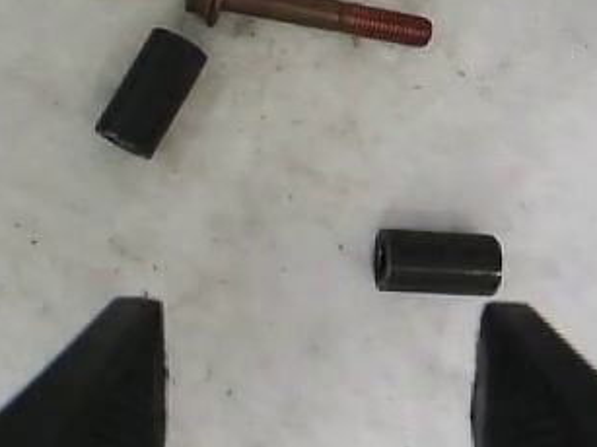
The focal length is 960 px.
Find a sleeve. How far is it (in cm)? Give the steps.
Location: (436, 257)
Endpoints: (373, 259), (499, 265)
Span in pixels = √((499 − 373)² + (265 − 259)²) = 126 px
Physical span ≈ 3.5 cm
Depth = focal length × physical span / span in pixels = 960 × 3.5 / 126 = 26.7 cm
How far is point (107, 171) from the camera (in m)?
0.269
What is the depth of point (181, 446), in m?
0.261
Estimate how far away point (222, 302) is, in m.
0.269
